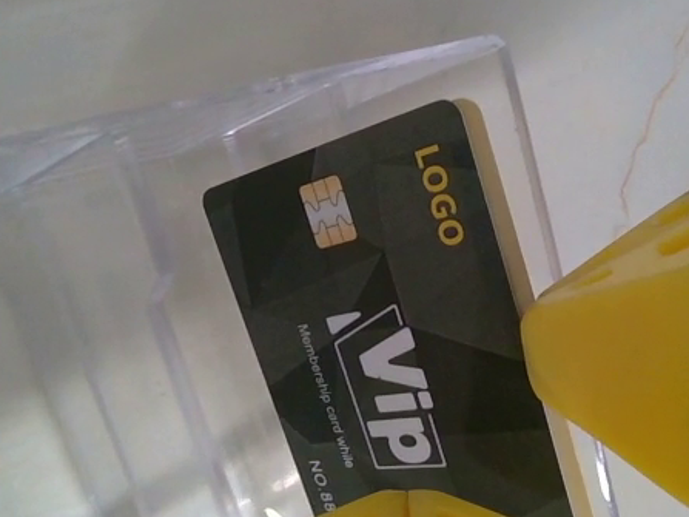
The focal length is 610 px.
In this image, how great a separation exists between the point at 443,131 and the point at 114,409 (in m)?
0.09

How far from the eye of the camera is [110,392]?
0.13 m

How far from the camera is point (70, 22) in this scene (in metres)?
0.14

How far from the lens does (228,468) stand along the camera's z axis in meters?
0.15

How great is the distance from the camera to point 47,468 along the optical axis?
12.8 cm

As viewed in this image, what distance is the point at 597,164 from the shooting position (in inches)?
8.49

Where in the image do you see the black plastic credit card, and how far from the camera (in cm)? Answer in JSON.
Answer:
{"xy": [396, 341], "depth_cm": 10.1}

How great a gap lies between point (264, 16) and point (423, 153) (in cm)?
8.3

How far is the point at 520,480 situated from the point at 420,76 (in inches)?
4.80

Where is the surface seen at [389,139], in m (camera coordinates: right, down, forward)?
(0.007, -0.019, 0.096)

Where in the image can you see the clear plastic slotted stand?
(73,249)

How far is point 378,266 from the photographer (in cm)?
10.1

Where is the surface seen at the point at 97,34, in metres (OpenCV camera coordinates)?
(-0.053, -0.048, 0.138)

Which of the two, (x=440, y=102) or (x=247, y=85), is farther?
(x=247, y=85)

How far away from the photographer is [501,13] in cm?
19.6

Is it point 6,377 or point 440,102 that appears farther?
point 6,377

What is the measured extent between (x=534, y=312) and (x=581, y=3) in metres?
0.17

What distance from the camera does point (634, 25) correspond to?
0.754 feet

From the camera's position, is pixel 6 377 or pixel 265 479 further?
pixel 265 479
